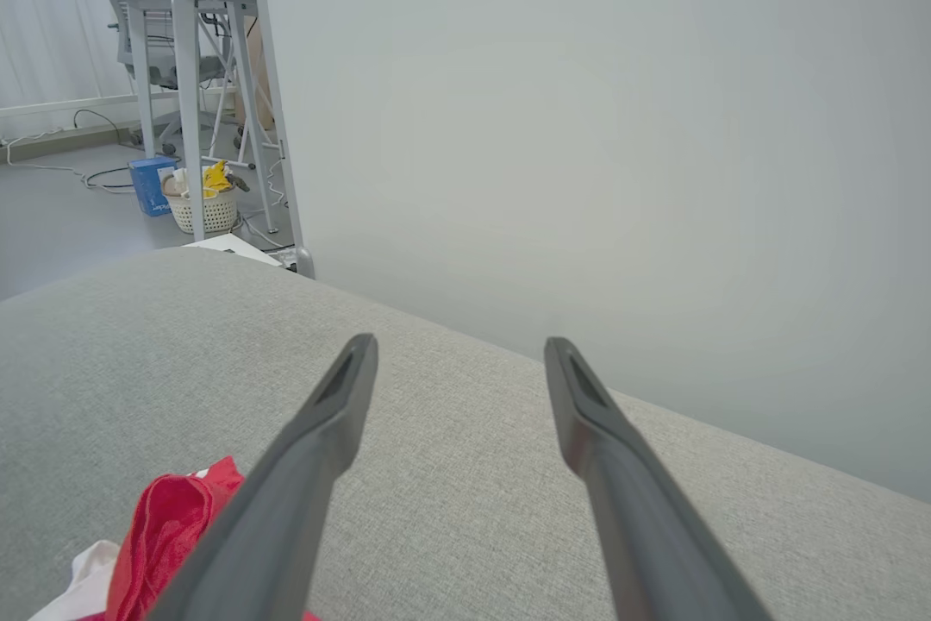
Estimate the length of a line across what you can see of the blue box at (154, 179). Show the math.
Physical span ≈ 21.6 cm
Opposite edges: (151, 159), (160, 213)
Span in pixels = sqrt((160 - 151)^2 + (213 - 159)^2) = 55 px
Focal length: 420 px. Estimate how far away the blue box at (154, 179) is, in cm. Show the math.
Distance = focal length * physical span / span in pixels = 420 * 21.6 / 55 = 164.9 cm
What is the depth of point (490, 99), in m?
0.528
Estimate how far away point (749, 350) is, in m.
0.488
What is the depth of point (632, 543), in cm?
6.3
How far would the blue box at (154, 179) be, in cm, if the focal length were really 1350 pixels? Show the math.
Distance = focal length * physical span / span in pixels = 1350 * 21.6 / 55 = 530.2 cm
